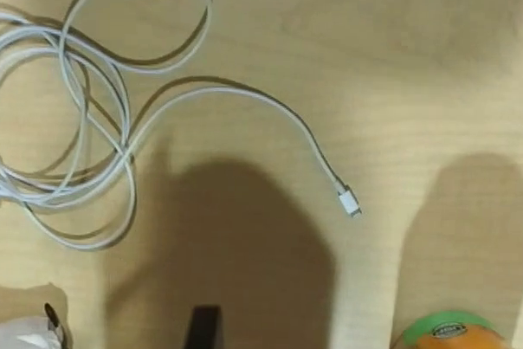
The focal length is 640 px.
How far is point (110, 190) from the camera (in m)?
0.445
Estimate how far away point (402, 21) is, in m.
0.416
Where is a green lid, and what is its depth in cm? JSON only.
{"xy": [435, 320], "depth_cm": 46.2}
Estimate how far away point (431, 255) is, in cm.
46.3
